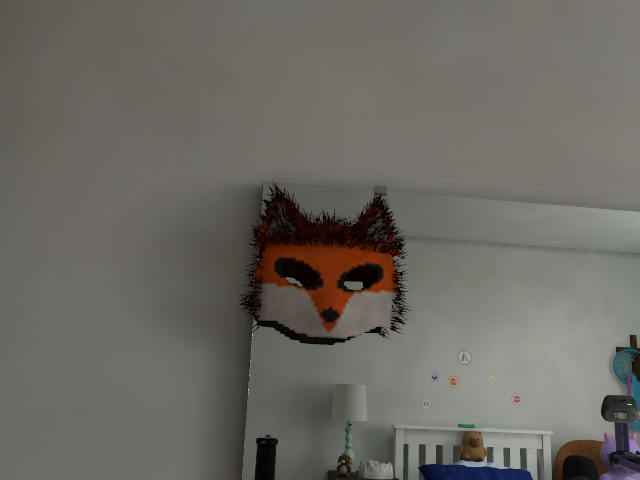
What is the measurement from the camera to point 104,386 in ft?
2.746

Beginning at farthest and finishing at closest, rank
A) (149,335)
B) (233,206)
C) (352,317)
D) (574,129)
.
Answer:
(574,129) > (233,206) > (149,335) > (352,317)

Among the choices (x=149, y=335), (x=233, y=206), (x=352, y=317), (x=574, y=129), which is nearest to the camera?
(x=352, y=317)

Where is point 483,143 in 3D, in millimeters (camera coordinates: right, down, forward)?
(270, -159, 993)

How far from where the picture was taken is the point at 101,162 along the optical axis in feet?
2.990

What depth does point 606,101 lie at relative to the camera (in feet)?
3.410

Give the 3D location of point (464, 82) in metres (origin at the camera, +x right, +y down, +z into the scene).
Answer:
(0.244, -0.266, 1.016)

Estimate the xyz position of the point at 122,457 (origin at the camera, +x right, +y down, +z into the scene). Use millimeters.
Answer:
(-269, 296, 818)

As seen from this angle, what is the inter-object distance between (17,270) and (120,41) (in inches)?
15.41

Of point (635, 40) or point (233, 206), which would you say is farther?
point (635, 40)

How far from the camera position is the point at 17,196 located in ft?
2.903

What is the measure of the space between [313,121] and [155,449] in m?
0.543

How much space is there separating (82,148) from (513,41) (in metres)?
0.739

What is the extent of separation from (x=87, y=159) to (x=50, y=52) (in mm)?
189

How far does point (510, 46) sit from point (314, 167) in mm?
415

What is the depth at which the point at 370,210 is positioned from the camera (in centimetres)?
87.5

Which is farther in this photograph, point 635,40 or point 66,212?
point 635,40

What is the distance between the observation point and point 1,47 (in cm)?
93.6

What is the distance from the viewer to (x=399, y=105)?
3.253ft

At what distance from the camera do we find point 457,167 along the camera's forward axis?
3.207 feet

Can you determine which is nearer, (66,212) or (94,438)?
(94,438)

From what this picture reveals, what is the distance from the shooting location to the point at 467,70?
1.022m

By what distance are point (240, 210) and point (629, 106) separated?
694 millimetres
